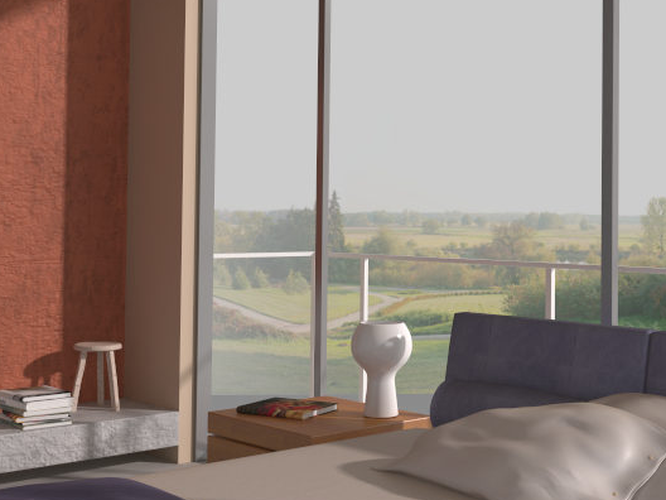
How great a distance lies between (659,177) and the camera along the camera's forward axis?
74.7 ft

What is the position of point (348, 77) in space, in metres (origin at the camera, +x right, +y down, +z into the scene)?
(0.32, -3.51, 22.79)

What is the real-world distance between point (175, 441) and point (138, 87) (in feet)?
6.34

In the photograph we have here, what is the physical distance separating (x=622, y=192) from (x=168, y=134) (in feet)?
59.3

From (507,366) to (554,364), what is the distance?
0.20m

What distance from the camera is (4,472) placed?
5435 mm

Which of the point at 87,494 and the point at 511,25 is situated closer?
the point at 87,494

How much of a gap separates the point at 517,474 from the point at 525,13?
823 inches

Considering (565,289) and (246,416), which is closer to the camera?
(246,416)

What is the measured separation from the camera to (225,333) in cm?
2298

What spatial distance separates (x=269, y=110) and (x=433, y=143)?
3395 mm

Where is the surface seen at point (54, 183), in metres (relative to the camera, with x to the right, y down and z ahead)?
(-1.47, -0.36, 6.14)

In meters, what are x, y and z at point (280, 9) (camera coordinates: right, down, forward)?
(-1.06, -4.89, 22.77)

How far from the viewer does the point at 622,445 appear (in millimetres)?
2811

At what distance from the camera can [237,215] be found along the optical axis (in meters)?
22.9

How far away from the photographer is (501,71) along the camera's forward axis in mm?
22726

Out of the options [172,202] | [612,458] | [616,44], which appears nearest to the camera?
[612,458]

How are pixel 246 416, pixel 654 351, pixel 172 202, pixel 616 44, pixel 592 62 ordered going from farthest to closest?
pixel 592 62 > pixel 172 202 > pixel 246 416 > pixel 616 44 > pixel 654 351

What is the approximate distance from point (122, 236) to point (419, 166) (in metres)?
16.8

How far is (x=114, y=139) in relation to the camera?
6346 mm

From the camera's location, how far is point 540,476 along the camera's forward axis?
2.77 metres

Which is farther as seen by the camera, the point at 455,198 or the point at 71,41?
the point at 455,198

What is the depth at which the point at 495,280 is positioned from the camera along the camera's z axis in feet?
75.0
